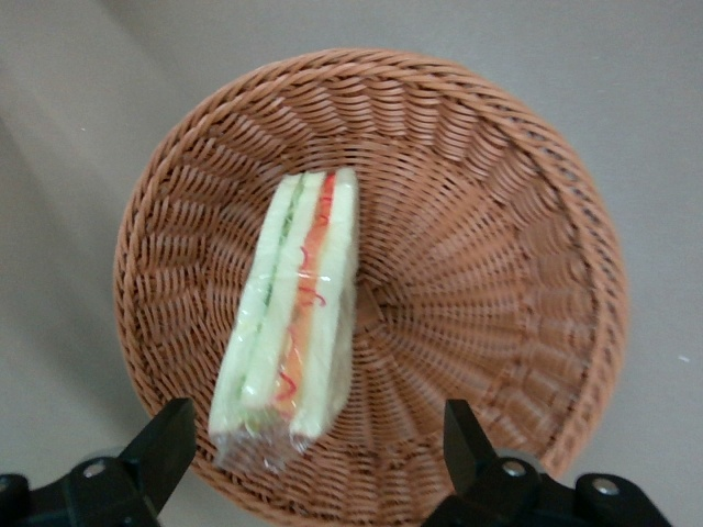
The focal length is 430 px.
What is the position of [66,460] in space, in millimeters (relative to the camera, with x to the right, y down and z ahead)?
(-246, 163, 361)

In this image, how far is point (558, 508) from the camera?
9.8 cm

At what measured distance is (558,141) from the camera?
206 millimetres

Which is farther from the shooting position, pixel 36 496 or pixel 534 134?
pixel 534 134

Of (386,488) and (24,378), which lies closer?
(386,488)

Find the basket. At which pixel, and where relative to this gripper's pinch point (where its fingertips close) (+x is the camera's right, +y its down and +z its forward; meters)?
(494, 253), offset (0.098, -0.062, 0.097)

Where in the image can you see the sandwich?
(299, 313)

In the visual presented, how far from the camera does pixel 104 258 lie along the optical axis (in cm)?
31.9

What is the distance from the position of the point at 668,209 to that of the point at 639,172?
28 millimetres

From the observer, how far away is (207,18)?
0.896 feet

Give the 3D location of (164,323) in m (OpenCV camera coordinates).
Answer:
(-0.126, 0.036, 0.281)

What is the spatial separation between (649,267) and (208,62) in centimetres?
31.1

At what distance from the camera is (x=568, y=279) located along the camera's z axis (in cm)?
23.5

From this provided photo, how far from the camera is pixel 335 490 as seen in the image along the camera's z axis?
0.942ft

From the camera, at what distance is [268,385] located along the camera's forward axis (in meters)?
0.18

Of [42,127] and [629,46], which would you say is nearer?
[629,46]

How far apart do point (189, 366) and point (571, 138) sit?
11.27 inches

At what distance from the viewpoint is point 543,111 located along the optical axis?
254mm

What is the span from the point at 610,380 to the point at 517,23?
208 mm
